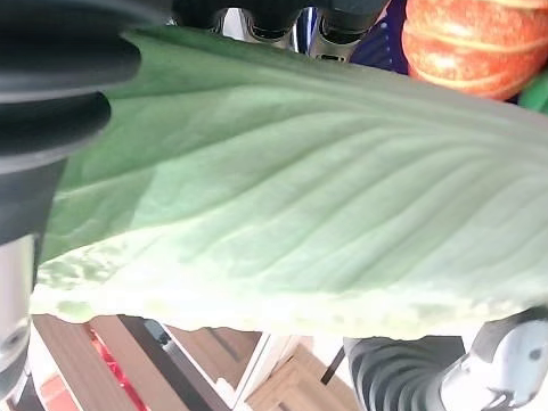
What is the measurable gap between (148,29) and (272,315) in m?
0.077

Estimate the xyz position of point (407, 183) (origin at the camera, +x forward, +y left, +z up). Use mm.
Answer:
(90, -32, 5)

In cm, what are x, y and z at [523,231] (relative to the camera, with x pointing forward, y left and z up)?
(9.8, -6.2, -0.7)

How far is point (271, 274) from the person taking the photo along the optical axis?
0.089m

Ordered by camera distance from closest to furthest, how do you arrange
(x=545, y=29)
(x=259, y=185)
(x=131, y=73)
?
1. (x=131, y=73)
2. (x=259, y=185)
3. (x=545, y=29)

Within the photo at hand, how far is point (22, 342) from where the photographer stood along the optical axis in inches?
2.73

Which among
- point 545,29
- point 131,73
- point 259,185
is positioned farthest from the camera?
point 545,29

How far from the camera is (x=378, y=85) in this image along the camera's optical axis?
0.094 m

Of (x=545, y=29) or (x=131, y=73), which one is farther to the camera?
(x=545, y=29)

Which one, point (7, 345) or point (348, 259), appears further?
point (348, 259)

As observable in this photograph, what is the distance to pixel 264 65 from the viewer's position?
8.4cm

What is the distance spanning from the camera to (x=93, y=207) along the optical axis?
0.077 metres

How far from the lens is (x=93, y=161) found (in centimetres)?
7.4

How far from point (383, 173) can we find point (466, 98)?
40 millimetres

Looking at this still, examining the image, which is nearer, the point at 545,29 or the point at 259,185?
the point at 259,185

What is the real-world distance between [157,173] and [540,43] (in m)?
0.377

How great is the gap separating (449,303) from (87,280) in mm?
89

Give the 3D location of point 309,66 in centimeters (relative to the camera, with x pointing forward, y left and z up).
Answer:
(8.9, -0.8, 3.4)

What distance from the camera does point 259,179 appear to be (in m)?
0.081

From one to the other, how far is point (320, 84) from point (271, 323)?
64 mm

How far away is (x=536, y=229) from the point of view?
0.323 feet

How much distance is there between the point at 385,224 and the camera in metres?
0.090
